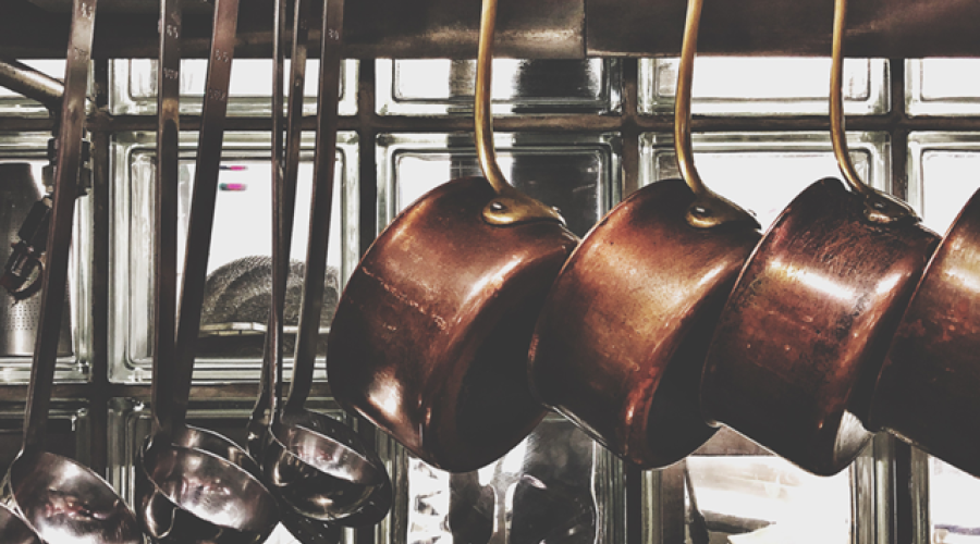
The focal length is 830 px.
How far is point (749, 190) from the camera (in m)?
0.720
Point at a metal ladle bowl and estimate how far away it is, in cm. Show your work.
Pixel: (326, 470)
Edges: (270, 429), (384, 515)
Apparent size = √((384 - 270)² + (515 - 429)²) = 143 px
Physical size ≈ 7.9 cm
Distance from the camera = focal length · physical size / apparent size = 830 · 7.9 / 143 = 45.9 cm
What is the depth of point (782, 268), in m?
0.357
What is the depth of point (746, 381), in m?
0.362
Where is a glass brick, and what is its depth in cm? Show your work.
Pixel: (763, 85)
Edges: (639, 85), (887, 85)
Apparent size = 887 - 639 = 248 px
Physical size ≈ 21.5 cm
Distance from the camera = focal length · physical size / apparent size = 830 · 21.5 / 248 = 72.0 cm
